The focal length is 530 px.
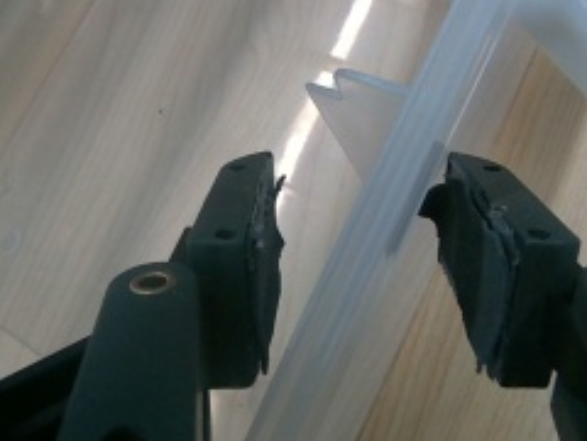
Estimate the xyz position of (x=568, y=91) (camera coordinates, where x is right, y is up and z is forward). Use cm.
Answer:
(8.4, 3.9, 15.7)

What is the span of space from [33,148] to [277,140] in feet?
0.34

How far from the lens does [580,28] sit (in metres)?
0.08

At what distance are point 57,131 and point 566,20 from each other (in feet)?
0.62

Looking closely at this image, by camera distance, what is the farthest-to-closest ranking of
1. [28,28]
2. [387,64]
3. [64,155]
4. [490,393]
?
1. [28,28]
2. [64,155]
3. [387,64]
4. [490,393]

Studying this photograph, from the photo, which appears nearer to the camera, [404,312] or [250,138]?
[404,312]

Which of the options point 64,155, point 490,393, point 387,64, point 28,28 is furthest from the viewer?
point 28,28

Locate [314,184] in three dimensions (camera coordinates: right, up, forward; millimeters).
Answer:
(7, 12, 175)

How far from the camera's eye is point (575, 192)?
0.490 feet

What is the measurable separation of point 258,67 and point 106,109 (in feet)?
0.21

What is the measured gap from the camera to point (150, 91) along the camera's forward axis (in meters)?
0.20

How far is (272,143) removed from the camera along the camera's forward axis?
0.18 m

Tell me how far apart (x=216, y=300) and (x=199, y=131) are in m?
0.12

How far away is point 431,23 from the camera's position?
0.18 m

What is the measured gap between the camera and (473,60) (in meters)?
0.08

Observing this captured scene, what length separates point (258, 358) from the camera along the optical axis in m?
0.08

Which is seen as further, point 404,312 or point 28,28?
point 28,28

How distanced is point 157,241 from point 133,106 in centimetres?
5.5

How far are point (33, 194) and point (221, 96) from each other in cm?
8.3

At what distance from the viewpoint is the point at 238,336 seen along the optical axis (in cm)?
8.1

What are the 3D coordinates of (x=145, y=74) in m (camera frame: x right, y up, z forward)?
(-0.057, 0.056, 0.207)

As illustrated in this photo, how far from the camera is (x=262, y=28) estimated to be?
196 millimetres

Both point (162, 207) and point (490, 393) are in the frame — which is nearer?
point (490, 393)
